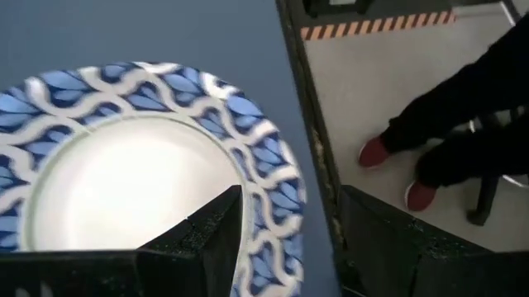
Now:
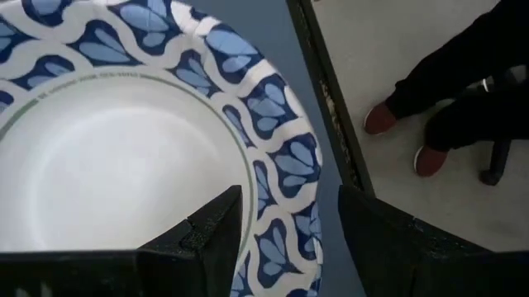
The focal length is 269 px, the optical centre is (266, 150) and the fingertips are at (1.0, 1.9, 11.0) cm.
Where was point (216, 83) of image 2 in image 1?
[228, 132]
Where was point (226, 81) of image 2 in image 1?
[236, 131]
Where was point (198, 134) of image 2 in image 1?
[208, 166]
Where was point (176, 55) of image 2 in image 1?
[200, 109]
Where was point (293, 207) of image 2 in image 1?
[281, 232]
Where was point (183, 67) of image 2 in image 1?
[204, 117]
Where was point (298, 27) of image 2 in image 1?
[295, 69]
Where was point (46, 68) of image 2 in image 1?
[100, 111]
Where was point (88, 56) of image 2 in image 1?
[133, 104]
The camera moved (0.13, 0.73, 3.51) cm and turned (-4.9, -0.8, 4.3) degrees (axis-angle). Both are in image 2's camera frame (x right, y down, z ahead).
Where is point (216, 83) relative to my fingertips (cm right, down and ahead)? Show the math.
In image 1: (228, 132)
Lens distortion: small
Corrected for the turn = (228, 132) rotated by (4.9, 0.8, -4.3) degrees = (229, 112)
Shift in y = 112 - 83 = 29 px
Pixels from centre = 112 - 150 = -38 px
Depth = (focal length × move down - pixels from centre × move ahead) / shift = (269 × 0.73 - (-38) × 3.51) / 29 = (196.37 - (-133.38)) / 29 = 329.75 / 29 = 11.4 cm
Right of the camera = (x - centre x) × depth / focal length = (216 - 266) × 11.4 / 269 = -2.1 cm
Down from the camera = (y - centre y) × depth / focal length = (83 - 150) × 11.4 / 269 = -2.8 cm
Offset = (right, down, depth) - fingertips = (-2.1, -2.8, 11.4) - (1.0, 1.9, 11.0) = (-3.1, -4.7, 0.4) cm
Between the fingers? no
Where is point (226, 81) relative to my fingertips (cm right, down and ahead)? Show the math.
In image 1: (236, 131)
Lens distortion: small
Corrected for the turn = (236, 131) rotated by (4.9, 0.8, -4.3) degrees = (237, 110)
Shift in y = 110 - 81 = 29 px
Pixels from centre = 110 - 150 = -40 px
Depth = (focal length × move down - pixels from centre × move ahead) / shift = (269 × 0.73 - (-40) × 3.51) / 29 = (196.37 - (-140.4)) / 29 = 336.77 / 29 = 11.6 cm
Right of the camera = (x - centre x) × depth / focal length = (226 - 266) × 11.6 / 269 = -1.7 cm
Down from the camera = (y - centre y) × depth / focal length = (81 - 150) × 11.6 / 269 = -3.0 cm
Offset = (right, down, depth) - fingertips = (-1.7, -3.0, 11.6) - (1.0, 1.9, 11.0) = (-2.7, -4.9, 0.6) cm
Between the fingers? no
